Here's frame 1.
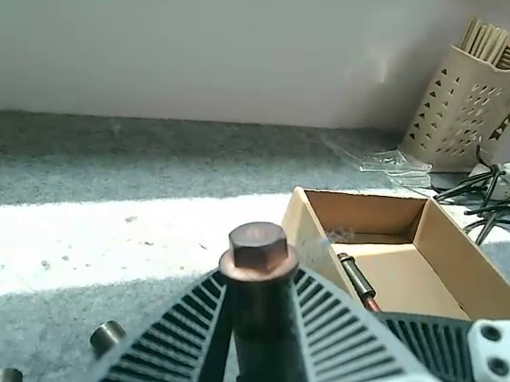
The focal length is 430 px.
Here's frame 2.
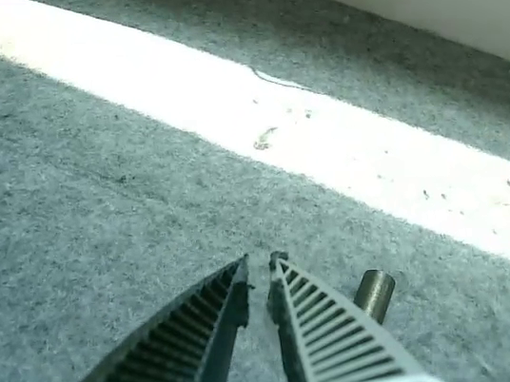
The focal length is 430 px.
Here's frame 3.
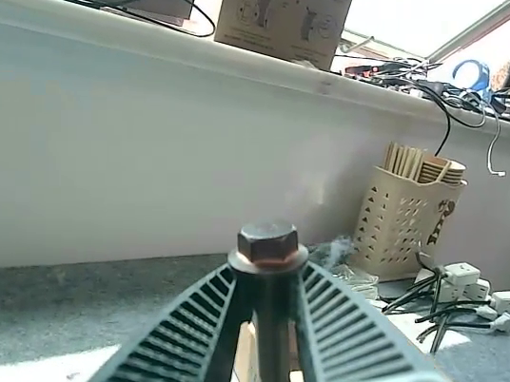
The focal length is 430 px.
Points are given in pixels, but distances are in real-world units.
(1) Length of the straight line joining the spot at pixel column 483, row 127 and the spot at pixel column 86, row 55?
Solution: approximately 68 cm
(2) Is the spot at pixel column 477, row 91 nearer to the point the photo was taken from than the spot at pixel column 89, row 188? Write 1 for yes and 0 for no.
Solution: 0
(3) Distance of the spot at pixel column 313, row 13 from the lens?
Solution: approximately 58 cm
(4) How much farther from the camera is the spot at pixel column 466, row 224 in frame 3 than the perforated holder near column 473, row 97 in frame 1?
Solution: 27 cm
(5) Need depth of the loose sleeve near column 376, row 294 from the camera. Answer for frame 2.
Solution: approximately 22 cm
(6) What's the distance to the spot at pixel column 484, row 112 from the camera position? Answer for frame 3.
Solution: approximately 79 cm
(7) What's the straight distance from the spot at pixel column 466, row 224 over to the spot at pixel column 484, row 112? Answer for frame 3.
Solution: approximately 23 cm
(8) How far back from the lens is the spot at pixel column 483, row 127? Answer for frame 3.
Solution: approximately 78 cm
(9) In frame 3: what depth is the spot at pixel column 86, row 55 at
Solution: approximately 42 cm
